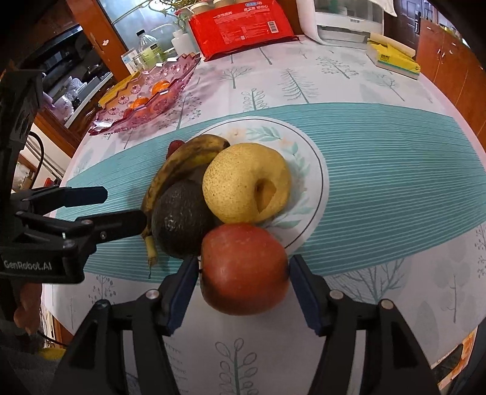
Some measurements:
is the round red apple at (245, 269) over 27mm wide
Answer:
Yes.
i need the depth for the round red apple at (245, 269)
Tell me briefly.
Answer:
Roughly 100mm from the viewpoint.
